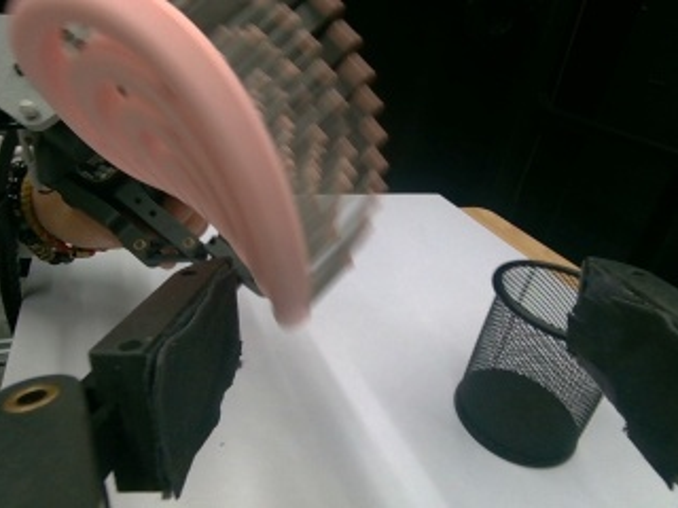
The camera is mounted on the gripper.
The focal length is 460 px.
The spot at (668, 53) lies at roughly 1223 millimetres from the camera.
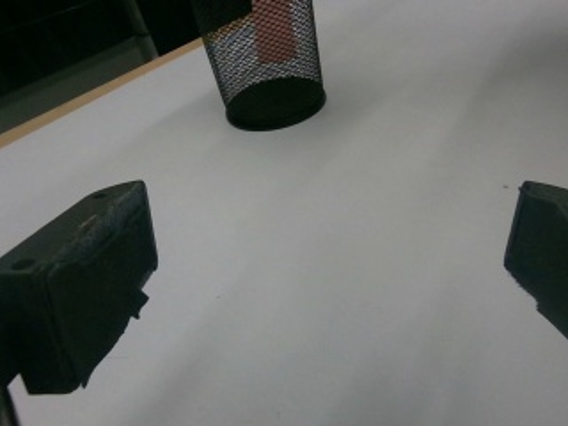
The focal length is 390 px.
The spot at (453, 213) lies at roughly 192 millimetres from the camera.
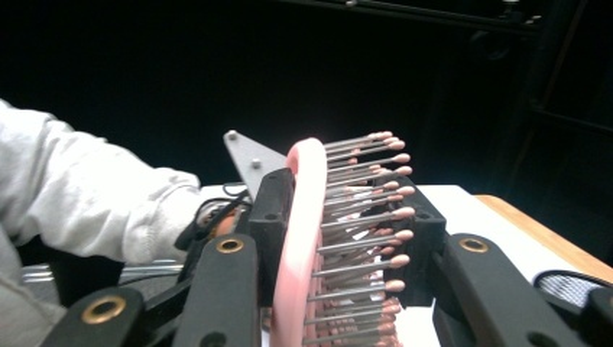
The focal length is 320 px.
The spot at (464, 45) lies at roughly 1218 millimetres from the camera.
